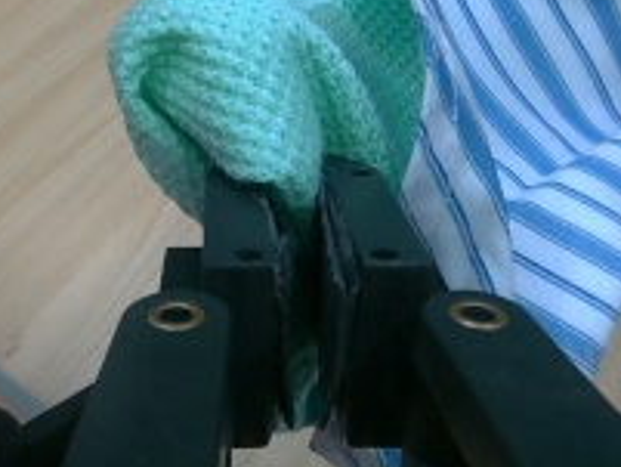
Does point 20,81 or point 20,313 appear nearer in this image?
point 20,313

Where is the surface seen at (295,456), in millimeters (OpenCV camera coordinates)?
(-6, 80, 242)

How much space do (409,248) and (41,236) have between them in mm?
255

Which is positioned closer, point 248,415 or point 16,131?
point 248,415

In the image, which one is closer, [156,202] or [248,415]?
[248,415]

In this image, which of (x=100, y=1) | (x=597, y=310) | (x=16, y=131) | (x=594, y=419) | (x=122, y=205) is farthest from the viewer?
(x=100, y=1)

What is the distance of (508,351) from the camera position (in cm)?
6.8

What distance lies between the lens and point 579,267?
110 millimetres

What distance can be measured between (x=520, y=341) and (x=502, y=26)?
7.5 centimetres

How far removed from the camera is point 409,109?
12.4cm

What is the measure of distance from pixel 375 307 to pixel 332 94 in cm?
4.1

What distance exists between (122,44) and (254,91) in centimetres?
2.2

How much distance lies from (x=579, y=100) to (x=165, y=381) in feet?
0.314

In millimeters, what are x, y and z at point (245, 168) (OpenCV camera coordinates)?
(-10, -9, 97)

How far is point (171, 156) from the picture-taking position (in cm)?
10.5

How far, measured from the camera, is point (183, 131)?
10.4 centimetres

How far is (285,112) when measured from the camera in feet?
0.317

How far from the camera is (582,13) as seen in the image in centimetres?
12.9

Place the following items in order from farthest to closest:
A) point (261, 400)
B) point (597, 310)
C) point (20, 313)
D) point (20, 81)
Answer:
1. point (20, 81)
2. point (20, 313)
3. point (597, 310)
4. point (261, 400)

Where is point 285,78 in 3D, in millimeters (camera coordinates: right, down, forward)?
(-4, -22, 97)

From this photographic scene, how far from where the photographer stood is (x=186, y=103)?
0.098 metres

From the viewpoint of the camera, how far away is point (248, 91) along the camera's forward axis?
0.310 feet

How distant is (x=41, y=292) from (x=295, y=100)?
0.221 meters
